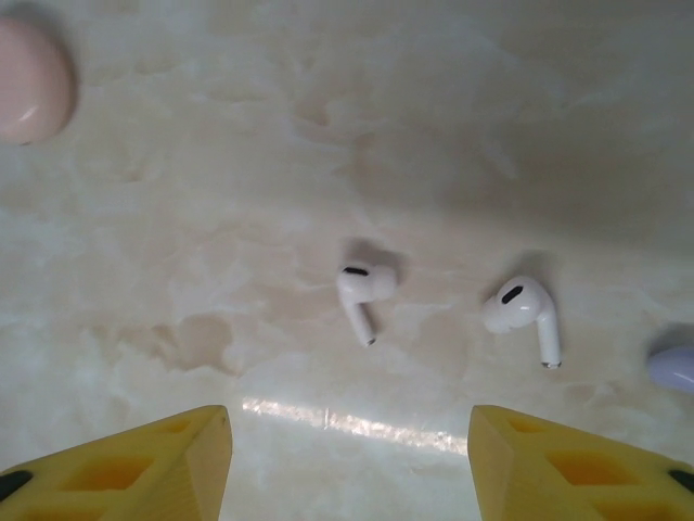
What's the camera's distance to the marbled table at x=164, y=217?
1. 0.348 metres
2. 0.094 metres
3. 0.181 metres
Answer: 3. 0.181 metres
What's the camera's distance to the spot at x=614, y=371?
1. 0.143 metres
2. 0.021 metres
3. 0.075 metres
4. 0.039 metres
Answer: 1. 0.143 metres
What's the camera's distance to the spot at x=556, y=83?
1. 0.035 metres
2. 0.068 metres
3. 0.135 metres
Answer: 3. 0.135 metres
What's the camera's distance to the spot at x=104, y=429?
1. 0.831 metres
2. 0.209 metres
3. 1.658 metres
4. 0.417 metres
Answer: 2. 0.209 metres
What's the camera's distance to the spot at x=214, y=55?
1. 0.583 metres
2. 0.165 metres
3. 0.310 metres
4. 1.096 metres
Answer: 2. 0.165 metres
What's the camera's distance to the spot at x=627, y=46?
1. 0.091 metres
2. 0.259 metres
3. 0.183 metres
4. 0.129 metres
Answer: 4. 0.129 metres
